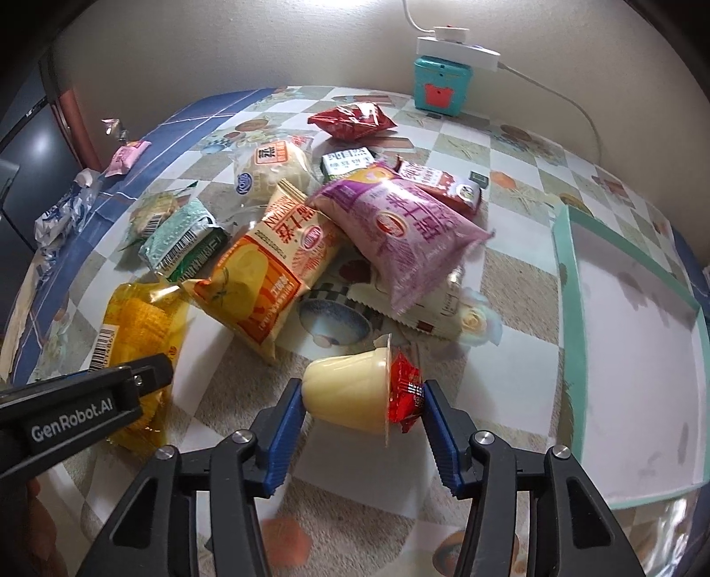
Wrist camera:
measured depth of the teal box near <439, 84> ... 0.266 metres
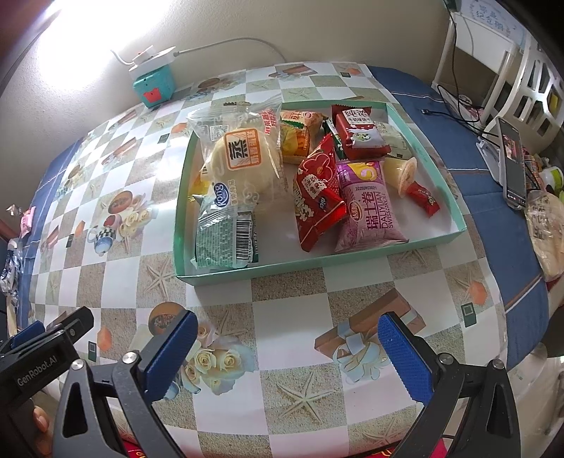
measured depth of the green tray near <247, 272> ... 0.171 metres
